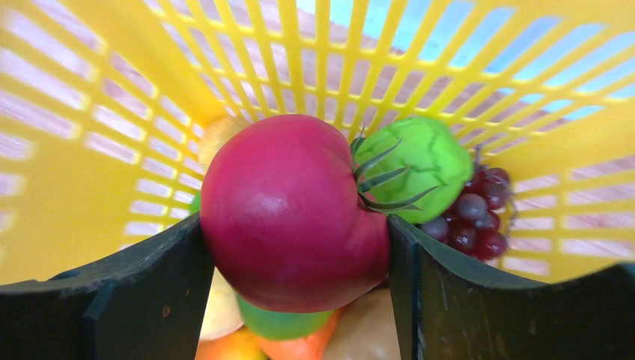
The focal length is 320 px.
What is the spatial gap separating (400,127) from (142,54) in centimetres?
15.8

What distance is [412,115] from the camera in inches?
8.35

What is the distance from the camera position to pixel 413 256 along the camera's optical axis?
0.100m

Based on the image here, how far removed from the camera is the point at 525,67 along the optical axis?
0.147 m

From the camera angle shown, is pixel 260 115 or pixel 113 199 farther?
pixel 260 115

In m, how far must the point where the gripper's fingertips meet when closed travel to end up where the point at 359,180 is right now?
0.036

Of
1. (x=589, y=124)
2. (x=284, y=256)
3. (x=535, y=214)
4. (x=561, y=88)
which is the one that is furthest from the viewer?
(x=535, y=214)

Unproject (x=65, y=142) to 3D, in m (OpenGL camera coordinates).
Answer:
(-0.118, 0.017, -0.150)

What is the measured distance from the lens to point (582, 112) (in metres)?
0.171

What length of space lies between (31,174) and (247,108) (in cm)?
15.0

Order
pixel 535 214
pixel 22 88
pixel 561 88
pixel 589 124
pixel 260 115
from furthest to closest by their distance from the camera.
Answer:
pixel 260 115 → pixel 535 214 → pixel 589 124 → pixel 561 88 → pixel 22 88

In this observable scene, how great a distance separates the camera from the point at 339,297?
0.391 ft

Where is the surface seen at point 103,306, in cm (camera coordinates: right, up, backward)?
(-4.5, -2.7, -6.7)

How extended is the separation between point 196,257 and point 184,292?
1.4 cm

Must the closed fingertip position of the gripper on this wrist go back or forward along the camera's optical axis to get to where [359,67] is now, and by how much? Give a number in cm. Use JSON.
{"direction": "forward", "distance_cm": 2.6}

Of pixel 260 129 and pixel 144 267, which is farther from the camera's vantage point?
pixel 260 129

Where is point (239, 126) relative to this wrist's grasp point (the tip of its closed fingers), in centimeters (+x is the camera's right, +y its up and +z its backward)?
(-5.7, 6.2, -12.3)

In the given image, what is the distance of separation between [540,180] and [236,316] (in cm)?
24.3

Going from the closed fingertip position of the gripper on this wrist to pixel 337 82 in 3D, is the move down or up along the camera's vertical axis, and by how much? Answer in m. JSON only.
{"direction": "up", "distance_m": 0.076}

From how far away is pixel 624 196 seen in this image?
167 millimetres

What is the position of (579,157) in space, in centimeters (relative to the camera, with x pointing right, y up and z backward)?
(16.1, 1.2, -19.4)

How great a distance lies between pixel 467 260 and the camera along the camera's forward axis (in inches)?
3.48

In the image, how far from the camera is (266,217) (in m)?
0.104

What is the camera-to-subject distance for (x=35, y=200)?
140 millimetres

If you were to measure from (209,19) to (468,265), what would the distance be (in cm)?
15.8

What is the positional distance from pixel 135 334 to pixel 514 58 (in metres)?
0.175

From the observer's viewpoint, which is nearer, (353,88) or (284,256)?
(284,256)
